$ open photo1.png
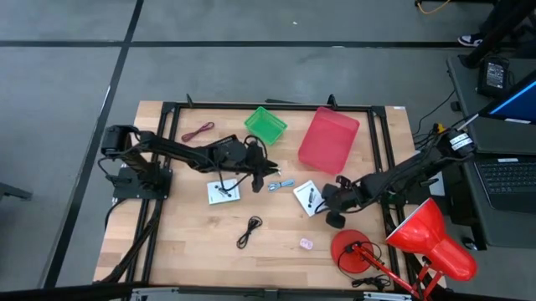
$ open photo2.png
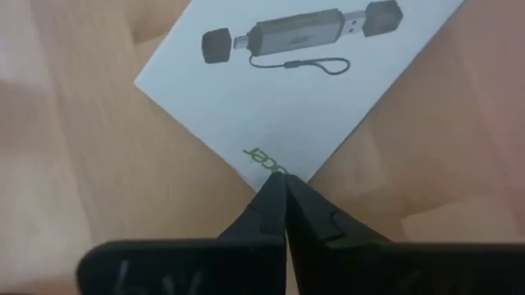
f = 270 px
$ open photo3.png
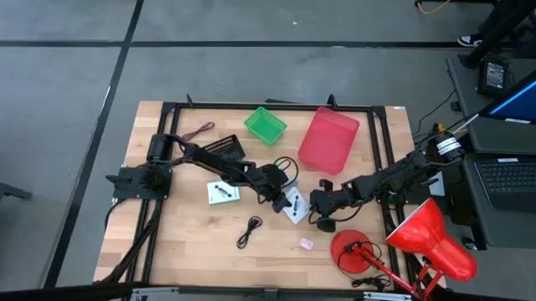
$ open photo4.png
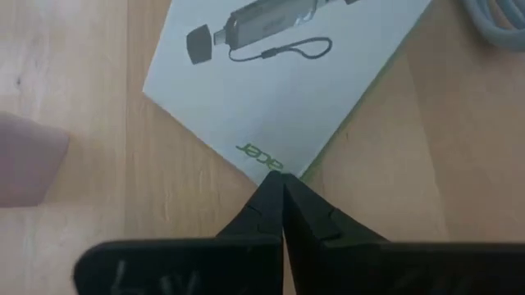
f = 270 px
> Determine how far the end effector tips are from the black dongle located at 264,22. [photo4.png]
roughly 6.8 centimeters
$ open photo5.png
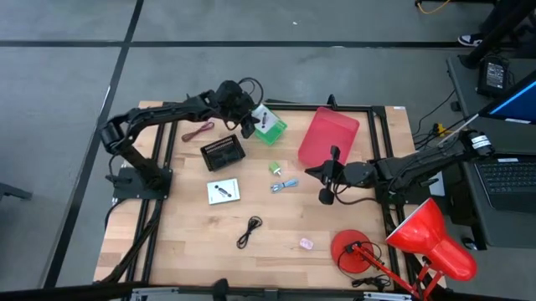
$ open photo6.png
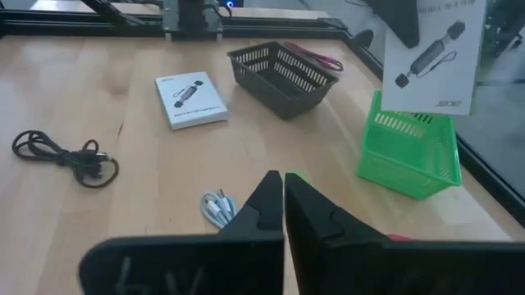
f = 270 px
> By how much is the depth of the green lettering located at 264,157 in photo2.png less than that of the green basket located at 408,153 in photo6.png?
30.1 centimeters
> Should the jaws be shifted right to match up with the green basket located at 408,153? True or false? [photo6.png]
true
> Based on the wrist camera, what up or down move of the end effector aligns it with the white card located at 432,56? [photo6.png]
4.8 centimeters up
